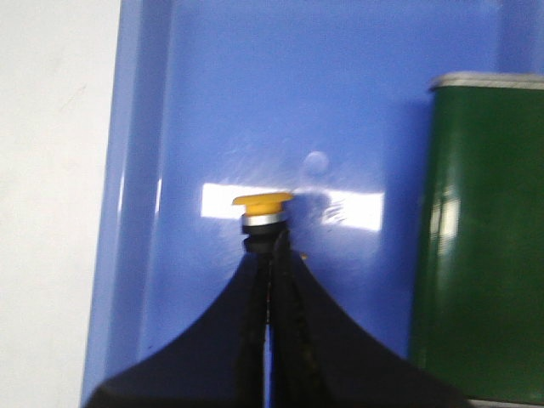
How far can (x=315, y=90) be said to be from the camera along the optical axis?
0.277 meters

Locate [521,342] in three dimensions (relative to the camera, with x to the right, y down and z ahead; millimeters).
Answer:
(119, 75, 201)

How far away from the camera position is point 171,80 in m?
0.285

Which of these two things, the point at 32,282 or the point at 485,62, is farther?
the point at 32,282

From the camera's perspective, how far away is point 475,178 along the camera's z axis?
0.205m

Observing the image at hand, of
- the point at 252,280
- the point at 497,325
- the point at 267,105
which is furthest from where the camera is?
the point at 267,105

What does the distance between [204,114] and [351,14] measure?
0.386 ft

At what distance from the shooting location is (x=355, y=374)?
0.205 feet

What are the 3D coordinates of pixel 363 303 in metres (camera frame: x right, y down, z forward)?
(0.059, 0.077, 0.270)

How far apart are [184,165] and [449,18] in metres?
0.197

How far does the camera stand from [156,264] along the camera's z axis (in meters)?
0.282

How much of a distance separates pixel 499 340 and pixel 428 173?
0.285ft

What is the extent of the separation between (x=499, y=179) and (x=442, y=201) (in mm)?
28

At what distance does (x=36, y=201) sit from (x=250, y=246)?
0.182 m

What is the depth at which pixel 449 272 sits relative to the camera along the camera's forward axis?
0.674 ft

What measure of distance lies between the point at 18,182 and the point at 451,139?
0.278 metres

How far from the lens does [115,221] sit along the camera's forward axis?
0.253m

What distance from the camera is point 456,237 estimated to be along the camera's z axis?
20.6cm

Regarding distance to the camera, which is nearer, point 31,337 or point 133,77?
point 133,77

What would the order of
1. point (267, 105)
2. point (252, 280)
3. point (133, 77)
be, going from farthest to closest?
point (267, 105) → point (133, 77) → point (252, 280)

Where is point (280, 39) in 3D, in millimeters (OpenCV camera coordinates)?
(5, -98, 280)

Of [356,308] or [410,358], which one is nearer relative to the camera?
[410,358]

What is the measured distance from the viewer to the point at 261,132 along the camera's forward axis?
0.280 meters
